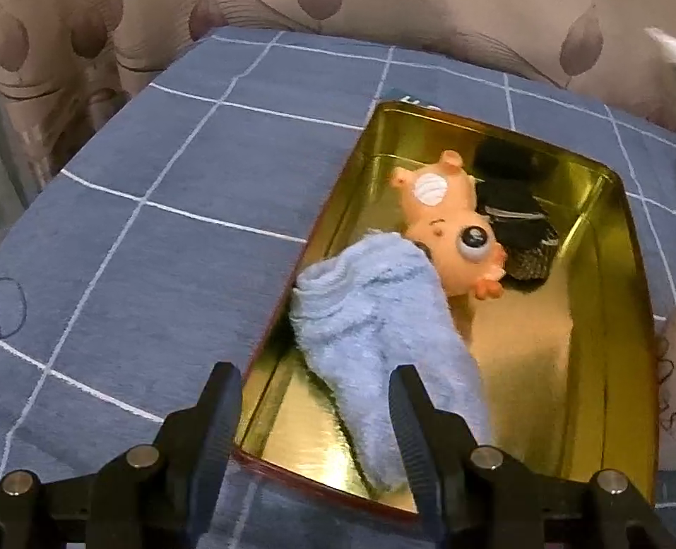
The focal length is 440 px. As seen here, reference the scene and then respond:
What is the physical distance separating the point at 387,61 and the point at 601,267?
286mm

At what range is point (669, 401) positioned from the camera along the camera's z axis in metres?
0.153

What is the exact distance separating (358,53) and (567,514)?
431 mm

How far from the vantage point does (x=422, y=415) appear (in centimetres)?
9.5

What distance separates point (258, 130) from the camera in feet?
1.032

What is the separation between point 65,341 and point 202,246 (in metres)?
0.099

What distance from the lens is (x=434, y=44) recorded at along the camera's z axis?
0.406m

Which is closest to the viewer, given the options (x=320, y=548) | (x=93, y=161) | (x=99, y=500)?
(x=99, y=500)

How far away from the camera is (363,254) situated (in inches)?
7.56

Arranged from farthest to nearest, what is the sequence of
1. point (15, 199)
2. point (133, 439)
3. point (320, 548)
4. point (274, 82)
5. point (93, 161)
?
1. point (15, 199)
2. point (274, 82)
3. point (93, 161)
4. point (133, 439)
5. point (320, 548)

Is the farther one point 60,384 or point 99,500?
point 60,384

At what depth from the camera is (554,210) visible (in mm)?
281

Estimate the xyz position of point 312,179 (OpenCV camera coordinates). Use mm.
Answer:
(-17, -64, 289)

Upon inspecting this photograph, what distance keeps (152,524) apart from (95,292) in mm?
194

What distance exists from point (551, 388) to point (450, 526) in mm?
170

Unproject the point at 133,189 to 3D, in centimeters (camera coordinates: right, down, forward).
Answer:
(-13.8, -5.7, 26.6)

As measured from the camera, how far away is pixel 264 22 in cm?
42.6

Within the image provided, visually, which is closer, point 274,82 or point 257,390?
point 257,390

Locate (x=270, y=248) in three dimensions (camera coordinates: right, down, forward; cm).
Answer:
(-3.9, -1.5, 25.1)

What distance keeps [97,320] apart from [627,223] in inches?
12.20

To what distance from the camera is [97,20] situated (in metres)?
0.456

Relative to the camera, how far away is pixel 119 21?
1.269 feet

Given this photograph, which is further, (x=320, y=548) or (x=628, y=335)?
(x=628, y=335)
